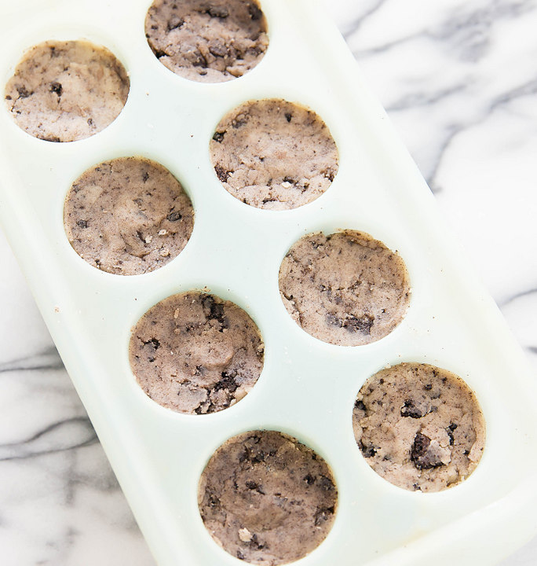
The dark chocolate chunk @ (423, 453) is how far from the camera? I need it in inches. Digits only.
12.3

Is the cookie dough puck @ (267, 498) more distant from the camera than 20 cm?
yes

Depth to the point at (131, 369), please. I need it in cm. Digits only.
30.8

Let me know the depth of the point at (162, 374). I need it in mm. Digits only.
313

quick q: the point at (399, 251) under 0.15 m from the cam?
no

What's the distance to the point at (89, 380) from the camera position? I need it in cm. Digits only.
30.1

